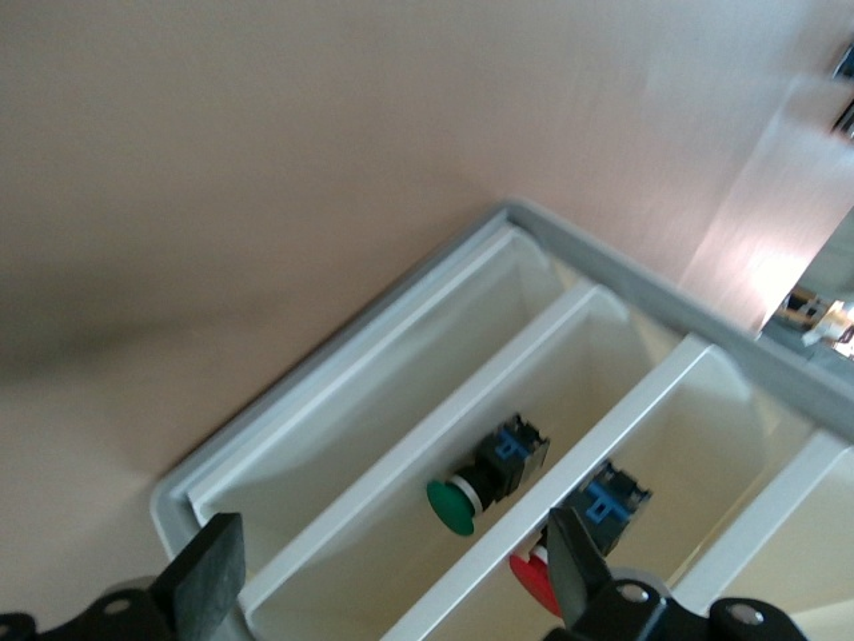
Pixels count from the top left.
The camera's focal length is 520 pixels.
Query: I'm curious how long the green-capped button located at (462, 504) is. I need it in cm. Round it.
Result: approximately 4 cm
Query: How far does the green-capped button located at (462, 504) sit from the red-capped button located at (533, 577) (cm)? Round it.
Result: approximately 6 cm
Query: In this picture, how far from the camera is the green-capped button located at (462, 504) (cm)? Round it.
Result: approximately 30 cm
